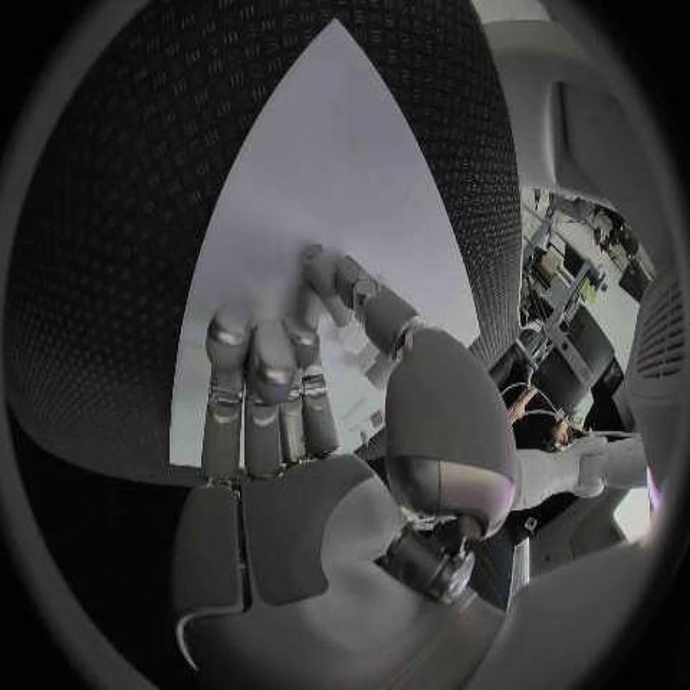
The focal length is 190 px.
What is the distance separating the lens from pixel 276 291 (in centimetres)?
11.9

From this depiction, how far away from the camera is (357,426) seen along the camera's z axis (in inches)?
12.97

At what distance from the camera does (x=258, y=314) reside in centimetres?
12.3

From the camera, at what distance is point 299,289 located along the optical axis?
0.410ft

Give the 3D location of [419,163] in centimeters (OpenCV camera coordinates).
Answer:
(5.0, -9.3, 9.6)

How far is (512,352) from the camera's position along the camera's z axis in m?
1.003

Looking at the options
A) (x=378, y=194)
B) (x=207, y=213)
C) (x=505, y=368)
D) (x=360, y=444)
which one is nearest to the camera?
(x=207, y=213)

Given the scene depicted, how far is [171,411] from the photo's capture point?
14.6 centimetres

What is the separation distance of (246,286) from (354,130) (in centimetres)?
9.4

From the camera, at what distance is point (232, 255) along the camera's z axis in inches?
3.70

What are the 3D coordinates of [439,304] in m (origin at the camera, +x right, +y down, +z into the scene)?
(0.109, -0.036, 0.195)

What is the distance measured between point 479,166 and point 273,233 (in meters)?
0.163

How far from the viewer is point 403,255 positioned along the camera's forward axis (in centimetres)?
13.8

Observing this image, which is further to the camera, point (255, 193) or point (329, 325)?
point (329, 325)

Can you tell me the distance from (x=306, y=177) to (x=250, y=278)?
0.057 meters

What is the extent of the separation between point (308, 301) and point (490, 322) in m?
0.363

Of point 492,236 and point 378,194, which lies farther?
point 492,236

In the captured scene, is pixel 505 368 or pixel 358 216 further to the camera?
pixel 505 368

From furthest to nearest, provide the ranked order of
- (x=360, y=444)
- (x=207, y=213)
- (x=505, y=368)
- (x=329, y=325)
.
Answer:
(x=505, y=368)
(x=360, y=444)
(x=329, y=325)
(x=207, y=213)

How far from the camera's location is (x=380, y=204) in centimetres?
10.7

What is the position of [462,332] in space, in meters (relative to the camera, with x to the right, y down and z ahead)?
(0.191, -0.015, 0.268)

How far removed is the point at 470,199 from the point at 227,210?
7.07 inches

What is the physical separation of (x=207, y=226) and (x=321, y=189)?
0.209 ft
